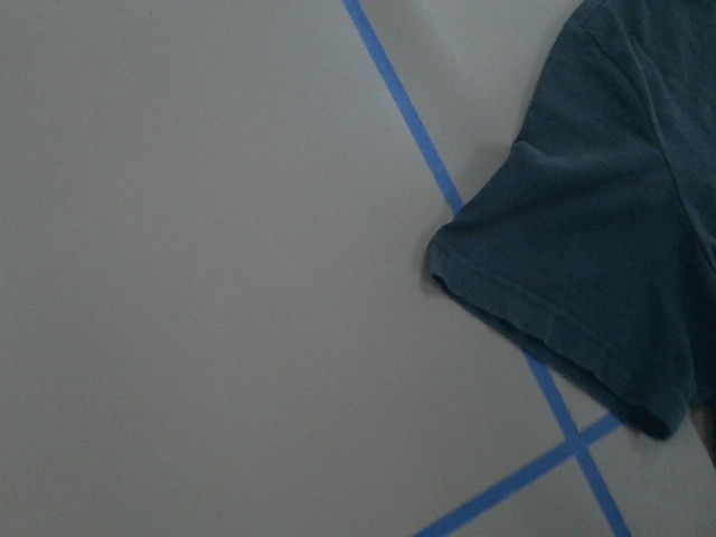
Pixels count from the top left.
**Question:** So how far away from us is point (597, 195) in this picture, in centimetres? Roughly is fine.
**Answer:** 35 centimetres

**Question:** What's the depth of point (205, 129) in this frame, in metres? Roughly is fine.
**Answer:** 0.32 metres

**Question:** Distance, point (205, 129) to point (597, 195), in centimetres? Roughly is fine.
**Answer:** 26 centimetres

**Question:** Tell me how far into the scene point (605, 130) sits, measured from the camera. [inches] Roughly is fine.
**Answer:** 14 inches

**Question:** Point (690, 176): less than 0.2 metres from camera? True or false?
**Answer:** false

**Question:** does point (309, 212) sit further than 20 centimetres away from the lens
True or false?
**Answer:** true

